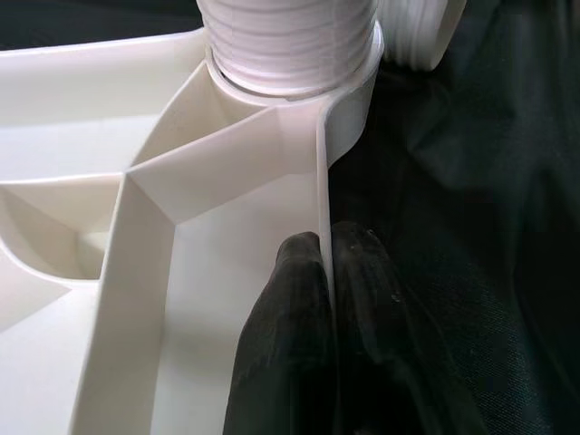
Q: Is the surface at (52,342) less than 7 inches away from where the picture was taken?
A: yes
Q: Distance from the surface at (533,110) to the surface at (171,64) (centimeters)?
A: 13.4 centimeters
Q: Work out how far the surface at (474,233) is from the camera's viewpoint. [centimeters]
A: 12.0 centimeters
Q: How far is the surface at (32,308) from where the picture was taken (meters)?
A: 0.134 meters
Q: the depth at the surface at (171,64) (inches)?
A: 5.1 inches
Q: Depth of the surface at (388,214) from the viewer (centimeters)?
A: 12.7 centimeters
